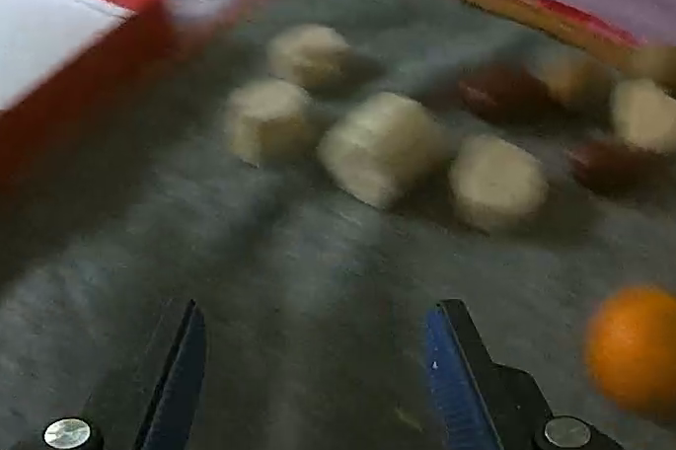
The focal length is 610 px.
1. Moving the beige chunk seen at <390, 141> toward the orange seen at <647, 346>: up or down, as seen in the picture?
down
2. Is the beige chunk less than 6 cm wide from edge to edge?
Yes.
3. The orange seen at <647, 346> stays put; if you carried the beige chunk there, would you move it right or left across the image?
right
